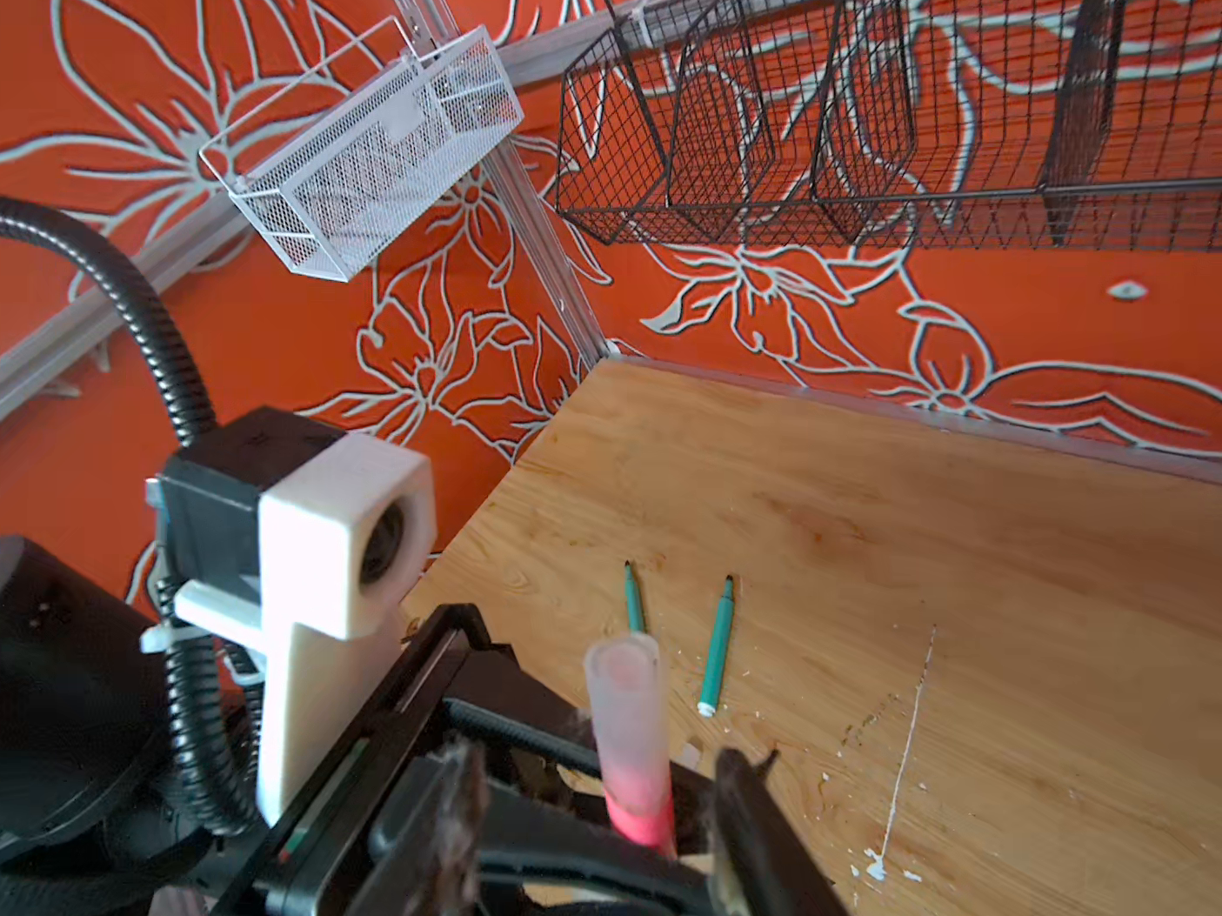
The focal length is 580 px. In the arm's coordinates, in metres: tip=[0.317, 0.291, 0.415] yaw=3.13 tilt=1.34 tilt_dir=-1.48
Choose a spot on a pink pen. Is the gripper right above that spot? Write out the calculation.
Pink pen: pixel (646, 832)
Where the gripper would land: (687, 869)
Gap right in the image ≈ -0.007 m
Gap up in the image ≈ 0.007 m
Image right, in the arm's axes = (cos(yaw), sin(yaw)) = (cos(3.13), sin(3.13)) = (-1.000, 0.012)
Image up, in the arm's axes = (-sin(yaw), cos(yaw)) = (-0.012, -1.000)
Move = gap right × image right + gap up × image up = -0.007 × (-1.000, 0.012) + 0.007 × (-0.012, -1.000) = (0.007, -0.007) m
New position = tip + move = (0.317, 0.291) + (0.007, -0.007) = (0.324, 0.284) m
Distance to move = √(0.007² + (-0.007)²) = 0.010 m
Lined up (within 0.02 m)? 0.010 < 0.02, so yes
